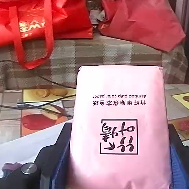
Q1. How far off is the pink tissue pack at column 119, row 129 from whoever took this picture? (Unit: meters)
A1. 0.095m

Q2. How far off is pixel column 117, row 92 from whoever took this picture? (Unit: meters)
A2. 0.105m

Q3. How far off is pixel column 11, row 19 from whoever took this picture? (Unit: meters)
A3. 0.585m

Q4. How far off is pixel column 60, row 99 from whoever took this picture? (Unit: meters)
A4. 0.531m

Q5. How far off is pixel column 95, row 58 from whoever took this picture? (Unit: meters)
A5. 0.706m

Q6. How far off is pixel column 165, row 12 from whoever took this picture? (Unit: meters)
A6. 0.681m

